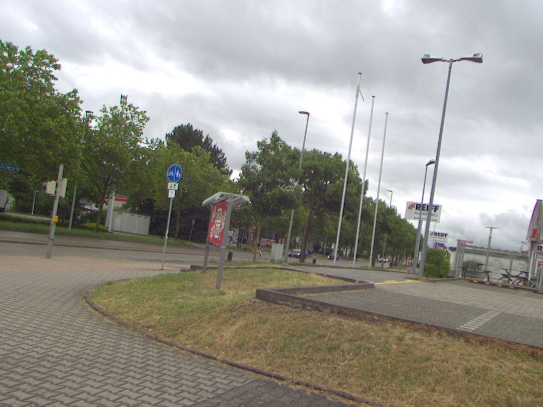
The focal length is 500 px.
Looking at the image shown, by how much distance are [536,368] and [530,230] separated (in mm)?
22679

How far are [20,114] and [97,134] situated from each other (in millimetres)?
16202

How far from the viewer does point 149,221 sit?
72.0 metres

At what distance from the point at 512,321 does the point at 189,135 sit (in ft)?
230

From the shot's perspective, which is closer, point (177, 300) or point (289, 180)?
point (177, 300)

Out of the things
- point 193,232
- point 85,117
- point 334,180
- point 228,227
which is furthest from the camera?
point 193,232

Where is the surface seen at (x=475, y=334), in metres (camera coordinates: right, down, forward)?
(2.52, 1.56, 6.04)

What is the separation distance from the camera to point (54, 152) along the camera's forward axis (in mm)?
34191

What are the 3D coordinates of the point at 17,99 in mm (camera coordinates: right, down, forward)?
(-15752, -6141, 31804)

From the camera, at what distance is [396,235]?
63.2 m

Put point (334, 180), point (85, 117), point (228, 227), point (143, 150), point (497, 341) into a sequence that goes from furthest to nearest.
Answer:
point (143, 150)
point (85, 117)
point (334, 180)
point (228, 227)
point (497, 341)

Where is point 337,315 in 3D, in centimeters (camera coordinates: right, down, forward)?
(83, 135, 617)

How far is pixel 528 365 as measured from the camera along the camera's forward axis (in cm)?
489

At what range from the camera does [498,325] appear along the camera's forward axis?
24.5 ft

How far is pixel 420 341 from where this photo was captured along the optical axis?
5426 mm

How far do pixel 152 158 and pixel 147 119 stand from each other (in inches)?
142

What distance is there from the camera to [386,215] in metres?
60.4

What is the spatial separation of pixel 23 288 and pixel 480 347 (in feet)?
25.2

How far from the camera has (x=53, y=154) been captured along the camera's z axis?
34003mm

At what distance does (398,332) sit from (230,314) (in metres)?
2.20

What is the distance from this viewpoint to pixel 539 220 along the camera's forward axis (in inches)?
966
